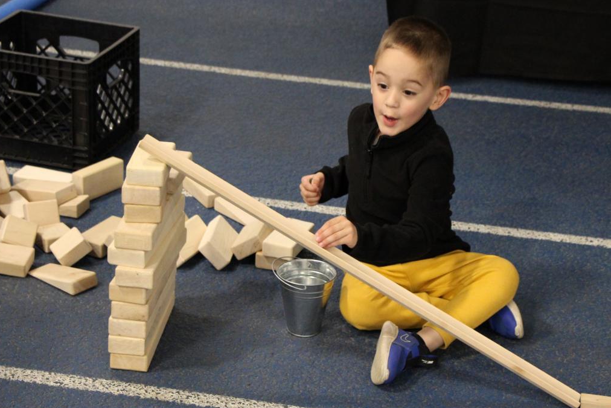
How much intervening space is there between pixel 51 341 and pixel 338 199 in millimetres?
1490

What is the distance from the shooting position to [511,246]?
3.50m

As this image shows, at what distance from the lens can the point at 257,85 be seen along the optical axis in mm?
4929

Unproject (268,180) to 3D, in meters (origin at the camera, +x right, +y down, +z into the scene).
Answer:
(-0.17, -0.11, 3.86)

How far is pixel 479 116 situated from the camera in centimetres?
475

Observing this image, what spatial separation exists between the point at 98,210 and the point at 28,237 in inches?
16.8

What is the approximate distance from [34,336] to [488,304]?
1.46 meters

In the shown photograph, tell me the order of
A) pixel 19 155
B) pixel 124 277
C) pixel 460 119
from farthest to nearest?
pixel 460 119, pixel 19 155, pixel 124 277

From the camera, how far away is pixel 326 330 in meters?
2.90

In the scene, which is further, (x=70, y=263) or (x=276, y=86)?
(x=276, y=86)

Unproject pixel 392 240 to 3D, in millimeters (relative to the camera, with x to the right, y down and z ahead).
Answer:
(263, 110, 2615)

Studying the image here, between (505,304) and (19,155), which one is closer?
(505,304)

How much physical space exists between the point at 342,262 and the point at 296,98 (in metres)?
2.47

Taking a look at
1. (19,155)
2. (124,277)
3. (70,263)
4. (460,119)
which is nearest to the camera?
(124,277)

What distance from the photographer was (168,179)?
255 cm

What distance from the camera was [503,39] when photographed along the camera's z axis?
512cm

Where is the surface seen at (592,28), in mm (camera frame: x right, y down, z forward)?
(1689, -1030, 5056)

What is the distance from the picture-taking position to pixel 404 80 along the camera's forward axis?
262cm

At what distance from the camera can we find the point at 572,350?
9.43 feet

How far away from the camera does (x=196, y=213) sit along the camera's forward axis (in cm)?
356

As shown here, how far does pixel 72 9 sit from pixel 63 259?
3.25 m

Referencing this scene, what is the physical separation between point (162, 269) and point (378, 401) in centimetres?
76

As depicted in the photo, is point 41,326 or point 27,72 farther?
point 27,72
